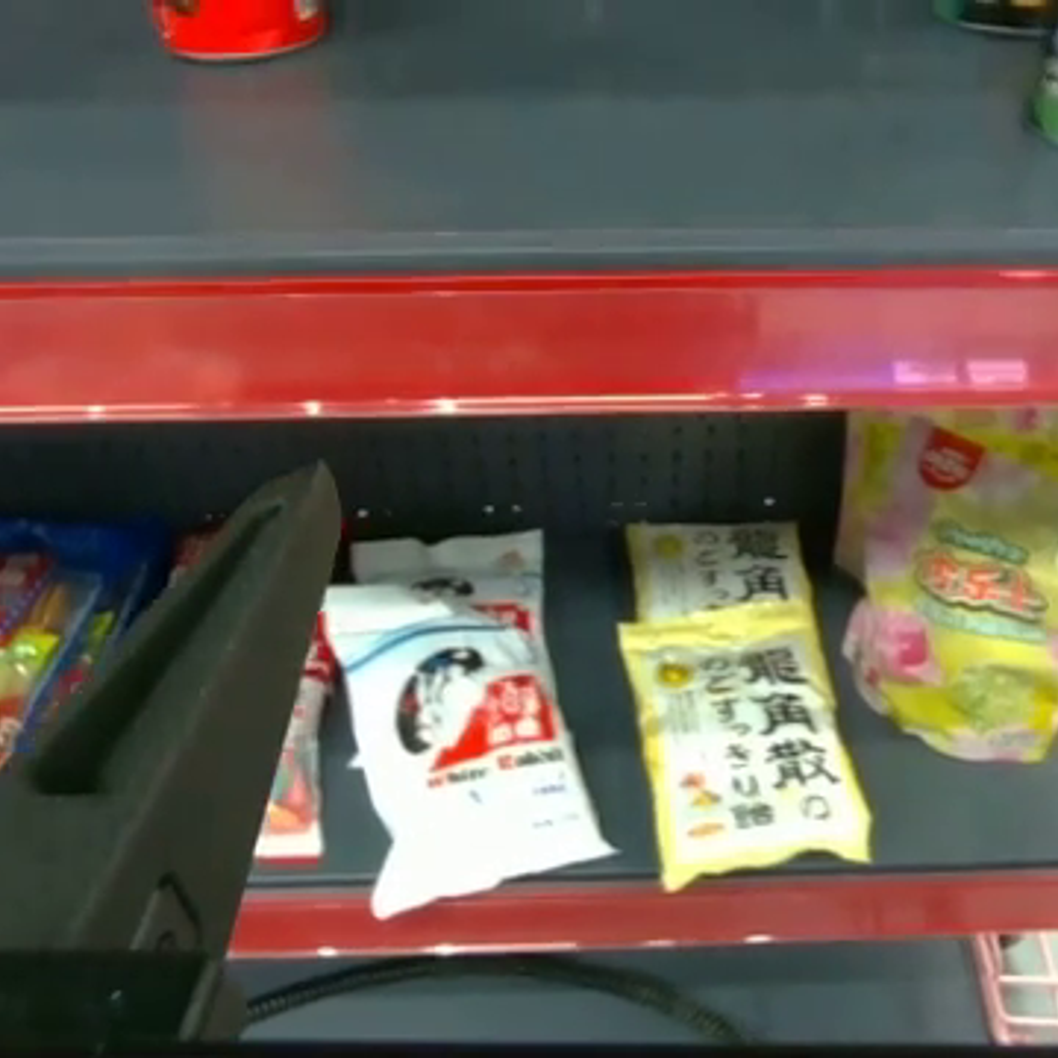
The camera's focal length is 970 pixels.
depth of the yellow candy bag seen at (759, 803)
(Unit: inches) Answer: The yellow candy bag seen at (759, 803) sits about 21.7 in away.
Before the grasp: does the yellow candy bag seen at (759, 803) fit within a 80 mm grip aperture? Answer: No.
